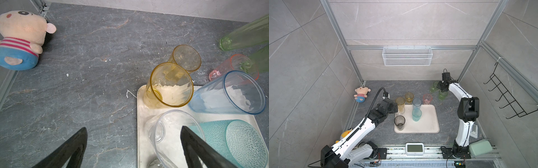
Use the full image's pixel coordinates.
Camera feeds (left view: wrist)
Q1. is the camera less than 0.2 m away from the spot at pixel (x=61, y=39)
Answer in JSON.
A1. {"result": false}

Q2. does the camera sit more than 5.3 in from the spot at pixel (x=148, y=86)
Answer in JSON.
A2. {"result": true}

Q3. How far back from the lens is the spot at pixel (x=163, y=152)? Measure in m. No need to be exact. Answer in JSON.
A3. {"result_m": 0.25}

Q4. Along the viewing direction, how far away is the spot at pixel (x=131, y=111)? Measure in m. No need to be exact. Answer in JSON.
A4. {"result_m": 0.29}

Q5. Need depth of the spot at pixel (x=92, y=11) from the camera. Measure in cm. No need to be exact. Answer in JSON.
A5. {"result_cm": 42}

